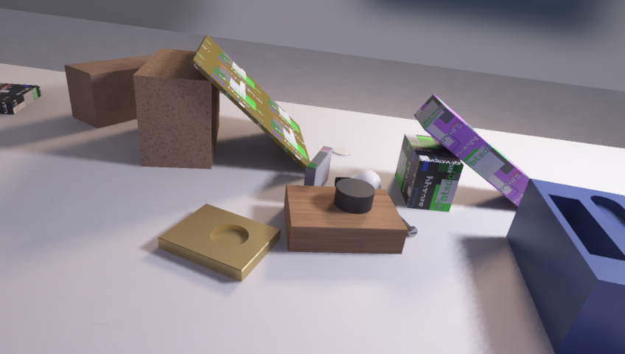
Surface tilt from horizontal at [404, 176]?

90 deg

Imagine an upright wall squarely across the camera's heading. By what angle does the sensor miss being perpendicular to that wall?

63 deg

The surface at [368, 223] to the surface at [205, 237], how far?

0.127 metres

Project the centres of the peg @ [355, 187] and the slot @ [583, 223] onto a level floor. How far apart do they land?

0.165 metres

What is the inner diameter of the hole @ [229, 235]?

0.029 metres

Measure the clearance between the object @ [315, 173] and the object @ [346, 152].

0.072 metres

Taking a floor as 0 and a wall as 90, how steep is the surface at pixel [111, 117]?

90 deg

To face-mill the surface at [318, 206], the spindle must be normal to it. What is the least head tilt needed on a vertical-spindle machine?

0 deg

